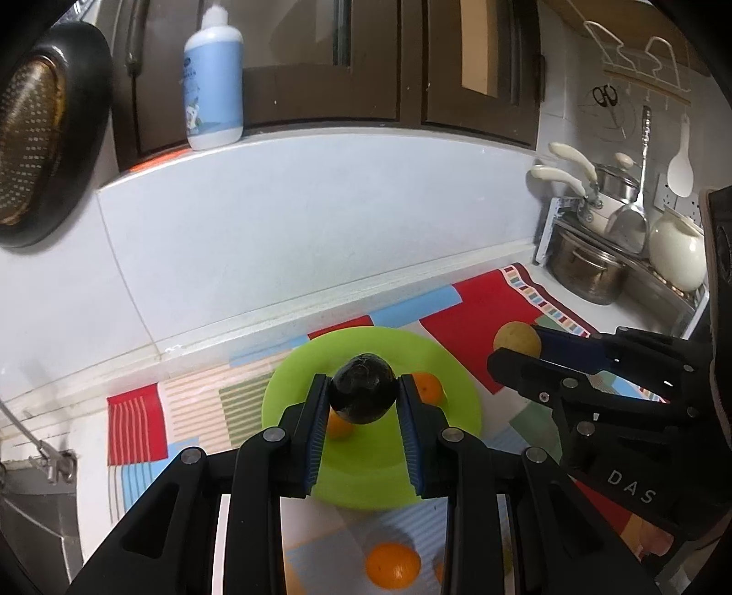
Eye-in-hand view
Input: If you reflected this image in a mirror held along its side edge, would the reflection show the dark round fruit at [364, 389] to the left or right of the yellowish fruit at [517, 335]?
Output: Right
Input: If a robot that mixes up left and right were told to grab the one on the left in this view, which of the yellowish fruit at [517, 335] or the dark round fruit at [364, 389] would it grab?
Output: The yellowish fruit
